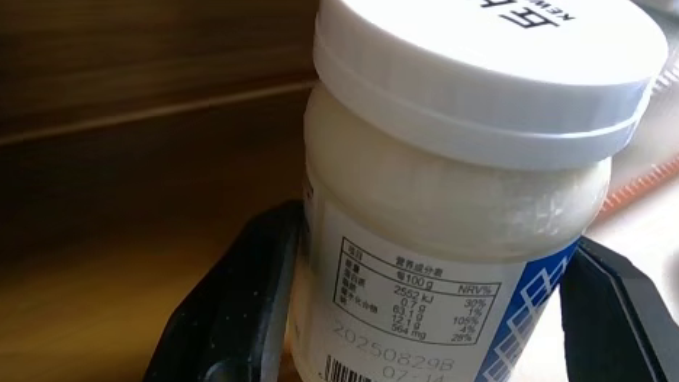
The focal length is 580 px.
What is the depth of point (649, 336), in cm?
7.9
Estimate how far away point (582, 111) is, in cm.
6.8
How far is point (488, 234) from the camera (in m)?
0.077
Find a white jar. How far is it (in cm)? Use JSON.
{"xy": [486, 73], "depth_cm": 6.4}
